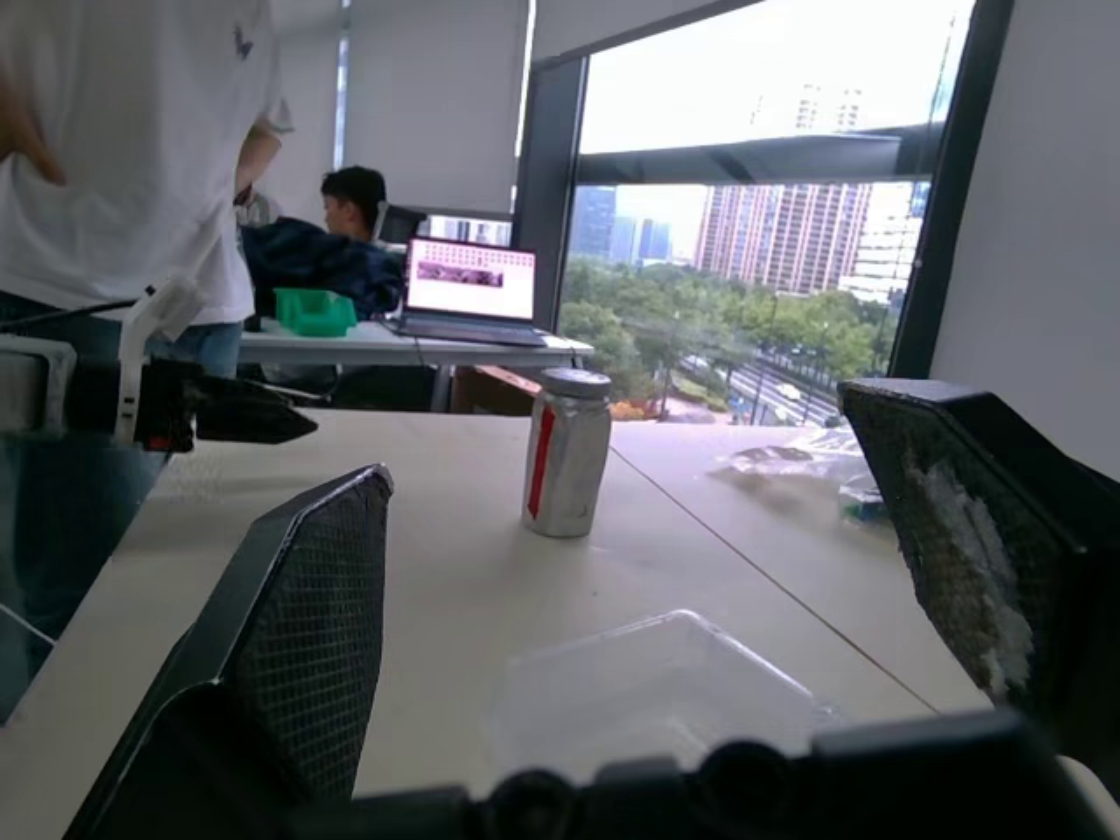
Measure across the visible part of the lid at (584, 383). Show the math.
Actual size ≈ 4.5 cm
Opposite edges: (543, 377), (609, 388)
Size in pixels = √((609 − 543)² + (388 − 377)²) = 67 px
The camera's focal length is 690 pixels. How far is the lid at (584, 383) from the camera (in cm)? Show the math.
Depth = focal length × actual size ÷ size in pixels = 690 × 4.5 ÷ 67 = 46.3 cm
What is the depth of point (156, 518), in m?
0.382
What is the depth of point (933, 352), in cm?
84.9
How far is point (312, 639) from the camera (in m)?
0.071
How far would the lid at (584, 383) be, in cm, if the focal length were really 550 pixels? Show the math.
Depth = focal length × actual size ÷ size in pixels = 550 × 4.5 ÷ 67 = 36.9 cm
